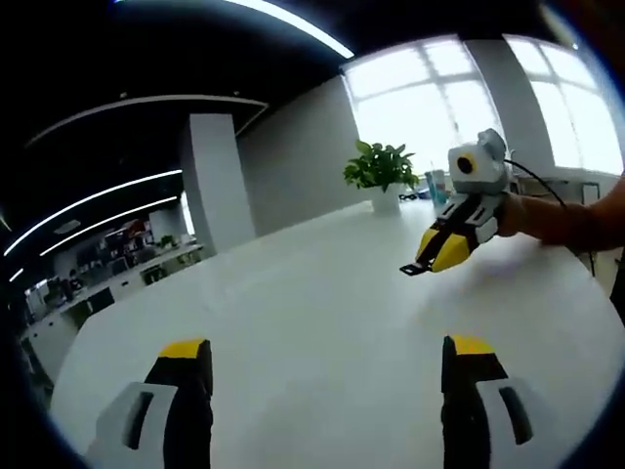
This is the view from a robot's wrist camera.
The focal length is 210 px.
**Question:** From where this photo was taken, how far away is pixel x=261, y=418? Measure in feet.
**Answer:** 0.4 ft

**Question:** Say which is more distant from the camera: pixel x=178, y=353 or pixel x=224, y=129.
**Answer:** pixel x=224, y=129

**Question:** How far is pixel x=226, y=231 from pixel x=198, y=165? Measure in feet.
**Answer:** 3.0 ft

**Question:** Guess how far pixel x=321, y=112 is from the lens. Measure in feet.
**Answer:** 7.7 ft

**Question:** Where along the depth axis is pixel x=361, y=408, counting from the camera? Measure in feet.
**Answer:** 0.4 ft

